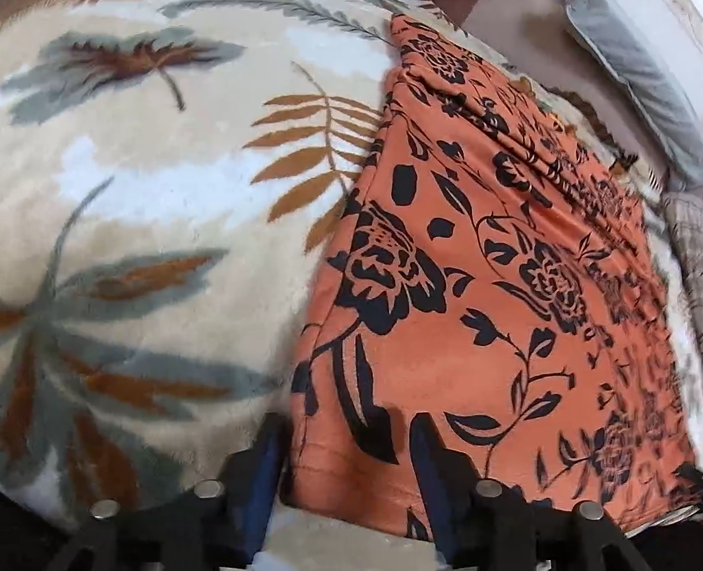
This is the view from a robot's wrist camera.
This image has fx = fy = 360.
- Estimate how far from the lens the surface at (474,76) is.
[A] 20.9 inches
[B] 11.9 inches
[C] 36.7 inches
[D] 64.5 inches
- [B]
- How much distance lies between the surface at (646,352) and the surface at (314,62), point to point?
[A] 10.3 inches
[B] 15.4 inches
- [B]
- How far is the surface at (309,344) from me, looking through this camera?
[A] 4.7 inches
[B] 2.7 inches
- [A]
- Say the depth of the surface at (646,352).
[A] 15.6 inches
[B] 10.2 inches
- [B]
